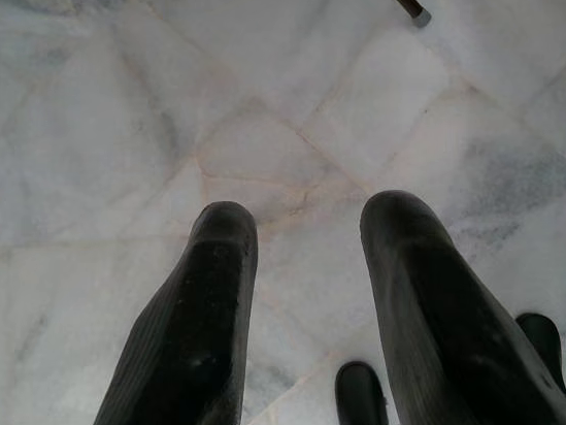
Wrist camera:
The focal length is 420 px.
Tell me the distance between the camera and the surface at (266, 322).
roughly 66.3 centimeters

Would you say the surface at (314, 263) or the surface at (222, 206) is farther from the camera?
the surface at (314, 263)

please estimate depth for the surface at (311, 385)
roughly 64.5 centimeters

